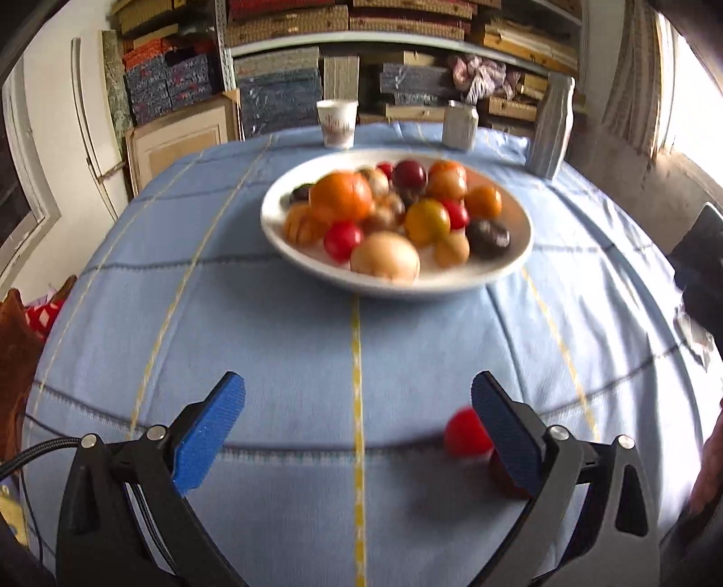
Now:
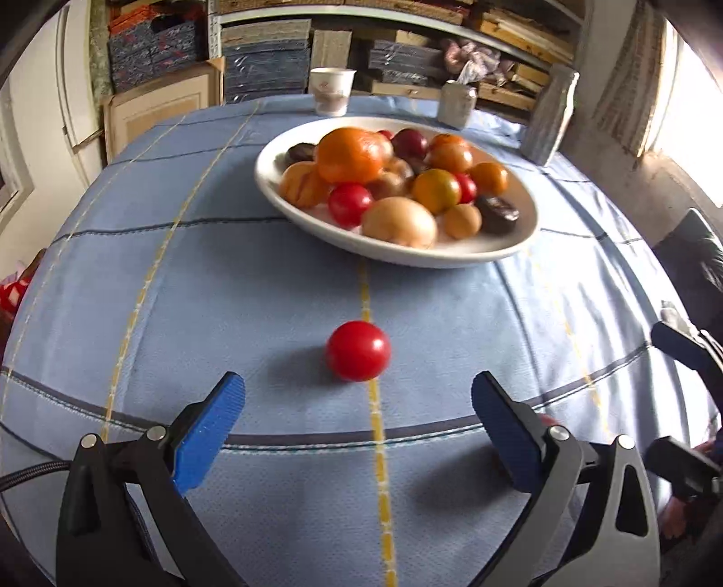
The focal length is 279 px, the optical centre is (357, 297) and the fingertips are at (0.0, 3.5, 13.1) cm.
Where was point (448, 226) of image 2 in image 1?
[437, 256]
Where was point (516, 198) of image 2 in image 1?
[510, 220]
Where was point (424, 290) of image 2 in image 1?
[411, 319]
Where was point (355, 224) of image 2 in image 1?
[347, 261]
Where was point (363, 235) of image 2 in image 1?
[352, 271]
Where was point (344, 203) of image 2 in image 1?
[336, 242]
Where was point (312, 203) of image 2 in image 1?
[312, 240]
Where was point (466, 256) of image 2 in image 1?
[451, 284]
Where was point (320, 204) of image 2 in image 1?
[318, 242]
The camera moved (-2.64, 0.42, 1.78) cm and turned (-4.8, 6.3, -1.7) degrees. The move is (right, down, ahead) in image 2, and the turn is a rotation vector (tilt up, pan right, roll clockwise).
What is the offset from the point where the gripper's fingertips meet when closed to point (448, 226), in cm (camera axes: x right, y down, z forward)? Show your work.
In image 1: (437, 256)
Lens distortion: small
Corrected for the turn = (437, 256) rotated by (4.8, -6.3, 1.7) degrees = (407, 235)
Shift in x = 407 - 448 = -41 px
Pixels from centre = 407 - 357 = 50 px
Depth = (focal length · move right - pixels from centre · move ahead) / shift = (279 · (-2.64) - 50 · 1.78) / (-41) = (-736.56 - 89) / (-41) = -825.56 / (-41) = 20.1 cm
Right of the camera ≈ 6.9 cm
Down from the camera ≈ -5.4 cm
Offset = (right, down, depth) - fingertips = (6.9, -5.4, 20.1) - (0.0, 3.5, 13.1) = (6.9, -8.9, 7.0) cm
Would closing now pinch that exact spot? no
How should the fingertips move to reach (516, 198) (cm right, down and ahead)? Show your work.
In image 1: (510, 220)
Lens distortion: too large to triangulate
Estimated depth ≈ 22.8 cm
Right of the camera ≈ 15.6 cm
Down from the camera ≈ -9.7 cm
Offset = (right, down, depth) - fingertips = (15.6, -9.7, 22.8) - (0.0, 3.5, 13.1) = (15.6, -13.2, 9.7) cm
Would closing now pinch that exact spot? no
